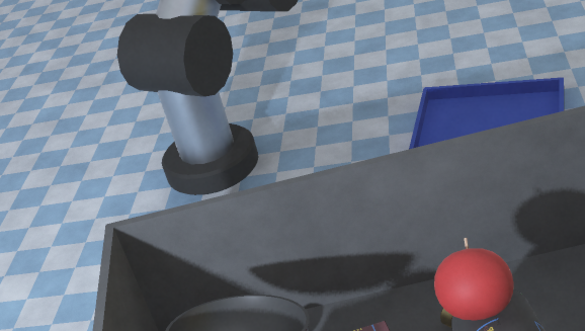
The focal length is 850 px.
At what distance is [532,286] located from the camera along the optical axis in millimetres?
887

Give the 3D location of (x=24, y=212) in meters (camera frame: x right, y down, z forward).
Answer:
(-0.397, 0.069, 1.234)

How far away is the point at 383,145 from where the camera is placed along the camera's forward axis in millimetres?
1171

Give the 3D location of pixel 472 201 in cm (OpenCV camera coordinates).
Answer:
(18.4, 3.7, 87.7)

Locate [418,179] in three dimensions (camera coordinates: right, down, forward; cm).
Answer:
(12.6, 1.4, 85.4)

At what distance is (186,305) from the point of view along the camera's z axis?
2.986 ft

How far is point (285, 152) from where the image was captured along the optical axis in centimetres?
121.1

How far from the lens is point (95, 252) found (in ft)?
3.643

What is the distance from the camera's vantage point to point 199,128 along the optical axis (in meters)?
1.137

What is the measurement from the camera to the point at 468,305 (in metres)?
0.706

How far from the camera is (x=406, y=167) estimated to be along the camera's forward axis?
2.772 feet

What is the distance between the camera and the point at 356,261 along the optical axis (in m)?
0.903
